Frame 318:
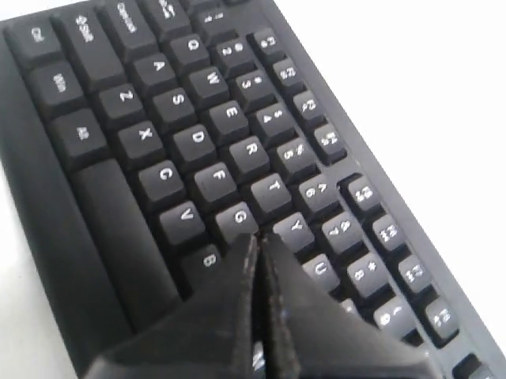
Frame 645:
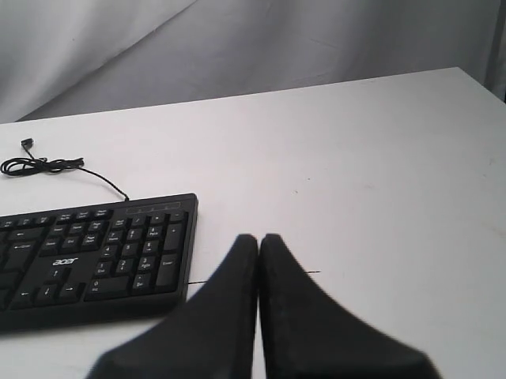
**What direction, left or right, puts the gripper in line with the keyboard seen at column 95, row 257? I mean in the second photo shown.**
From what I can see, left.

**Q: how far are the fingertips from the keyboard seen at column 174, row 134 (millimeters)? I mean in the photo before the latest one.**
The gap is 73mm.

